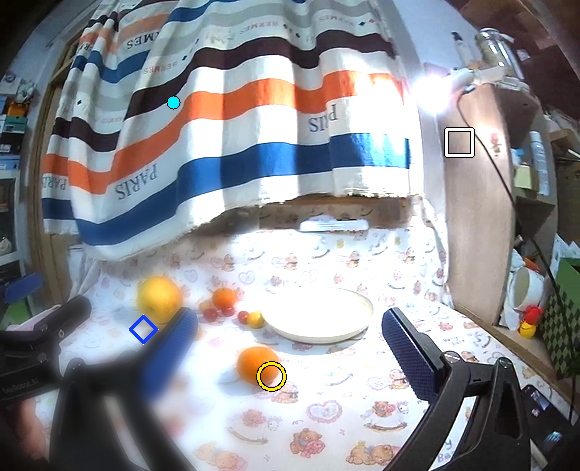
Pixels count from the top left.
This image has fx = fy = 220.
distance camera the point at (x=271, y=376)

approximately 21.5 cm

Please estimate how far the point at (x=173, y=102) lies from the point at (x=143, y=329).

approximately 47.3 cm

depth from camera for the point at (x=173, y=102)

approximately 36.7 cm

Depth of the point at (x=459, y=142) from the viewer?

approximately 35.0 cm

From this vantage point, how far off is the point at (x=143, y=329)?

approximately 32.5 cm

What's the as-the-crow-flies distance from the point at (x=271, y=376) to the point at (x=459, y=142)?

approximately 56.2 cm

